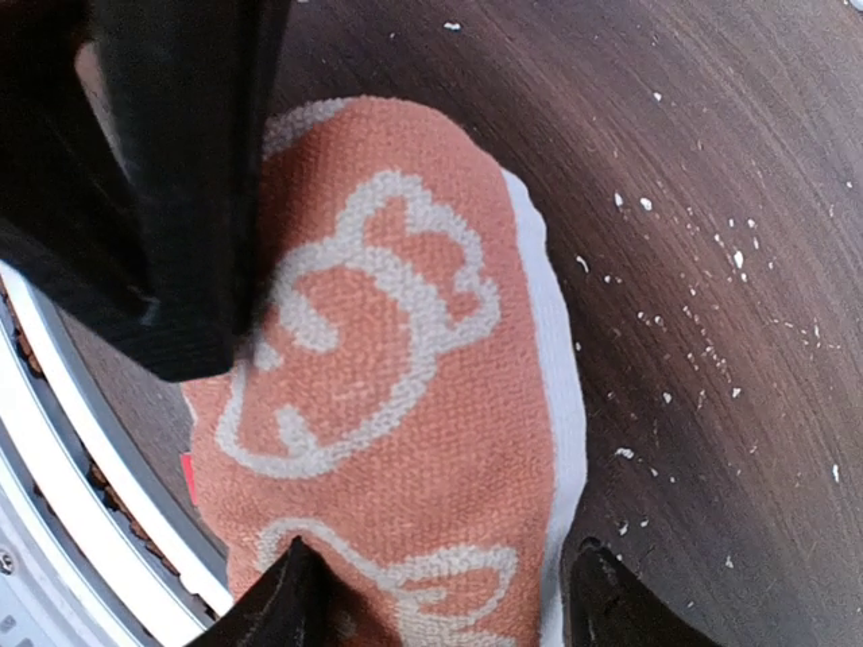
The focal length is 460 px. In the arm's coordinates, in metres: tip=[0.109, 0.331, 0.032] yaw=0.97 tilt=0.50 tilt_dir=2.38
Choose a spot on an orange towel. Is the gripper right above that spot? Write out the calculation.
Orange towel: at (397, 421)
Where the gripper would land: (445, 565)
Error right in the picture ≈ -0.008 m
Error up in the picture ≈ 0.037 m
Picture right, in the arm's axes = (cos(yaw), sin(yaw)) = (cos(0.97), sin(0.97)) = (0.565, 0.825)
Picture up, in the arm's axes = (-sin(yaw), cos(yaw)) = (-0.825, 0.565)
Move = error right × picture right + error up × picture up = -0.008 × (0.565, 0.825) + 0.037 × (-0.825, 0.565) = (-0.035, 0.014) m
New position = tip + move = (0.109, 0.331) + (-0.035, 0.014) = (0.074, 0.345) m
Length of the move = √((-0.035)² + 0.014²) = 0.038 m
Lined up (within 0.02 m)? 0.038 ≥ 0.02, so no
